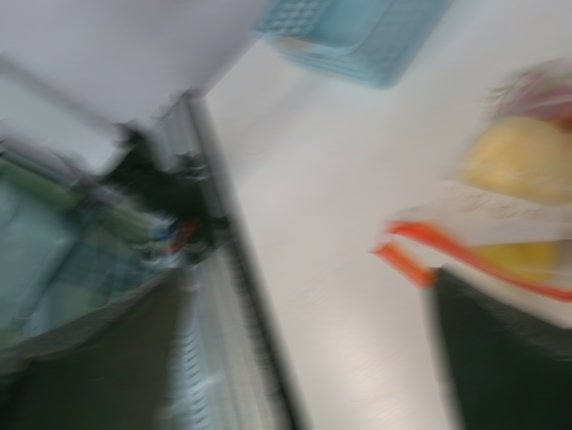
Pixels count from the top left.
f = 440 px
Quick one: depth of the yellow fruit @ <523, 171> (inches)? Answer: ~10.0 inches
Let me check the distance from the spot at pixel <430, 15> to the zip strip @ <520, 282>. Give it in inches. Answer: ~15.6 inches
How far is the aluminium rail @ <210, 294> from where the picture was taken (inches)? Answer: ~22.1 inches
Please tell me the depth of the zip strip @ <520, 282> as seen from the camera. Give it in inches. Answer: ~8.3 inches
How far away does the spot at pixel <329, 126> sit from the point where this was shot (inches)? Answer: ~21.7 inches
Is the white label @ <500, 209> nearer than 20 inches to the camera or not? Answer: Yes
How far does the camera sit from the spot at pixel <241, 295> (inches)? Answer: ~20.7 inches
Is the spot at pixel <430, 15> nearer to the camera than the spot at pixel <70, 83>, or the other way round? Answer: The spot at pixel <430, 15>
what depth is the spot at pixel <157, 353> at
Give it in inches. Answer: ~4.7 inches
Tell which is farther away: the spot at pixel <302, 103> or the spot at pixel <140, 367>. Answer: The spot at pixel <302, 103>
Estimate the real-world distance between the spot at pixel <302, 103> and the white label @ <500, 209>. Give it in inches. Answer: ~15.7 inches
